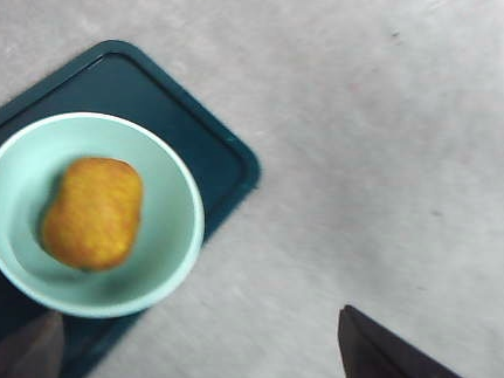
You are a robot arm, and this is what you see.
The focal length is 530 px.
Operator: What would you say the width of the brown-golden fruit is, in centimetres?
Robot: around 5.2 centimetres
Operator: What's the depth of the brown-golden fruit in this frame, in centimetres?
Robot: around 30.4 centimetres
